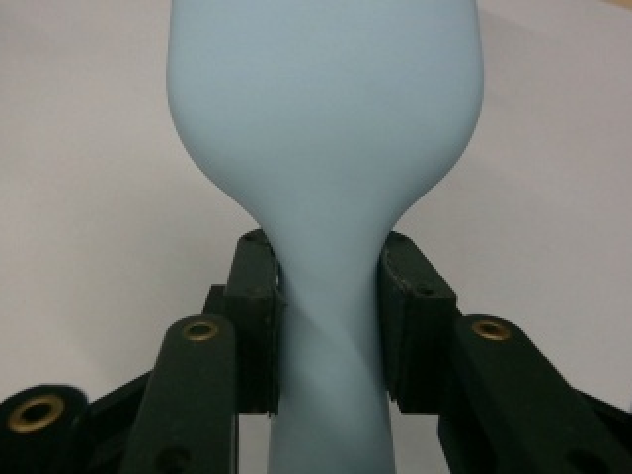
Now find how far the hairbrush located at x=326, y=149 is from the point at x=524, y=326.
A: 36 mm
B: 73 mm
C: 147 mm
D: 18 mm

C

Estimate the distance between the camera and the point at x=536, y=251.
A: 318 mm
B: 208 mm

B

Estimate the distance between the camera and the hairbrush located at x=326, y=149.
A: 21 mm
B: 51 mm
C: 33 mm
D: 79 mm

D

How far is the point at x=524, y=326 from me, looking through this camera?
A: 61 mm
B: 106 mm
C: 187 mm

C

